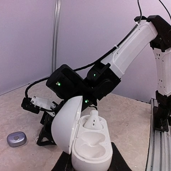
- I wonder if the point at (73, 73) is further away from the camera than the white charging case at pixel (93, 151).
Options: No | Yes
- Yes
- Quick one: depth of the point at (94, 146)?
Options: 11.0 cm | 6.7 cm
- 6.7 cm
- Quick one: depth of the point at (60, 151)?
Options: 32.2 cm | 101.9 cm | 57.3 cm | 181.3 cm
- 32.2 cm
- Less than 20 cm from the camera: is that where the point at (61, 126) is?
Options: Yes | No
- Yes
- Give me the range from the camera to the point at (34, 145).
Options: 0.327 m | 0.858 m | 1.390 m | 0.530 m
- 0.327 m
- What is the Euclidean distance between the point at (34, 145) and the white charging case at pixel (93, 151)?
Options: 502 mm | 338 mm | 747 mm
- 338 mm
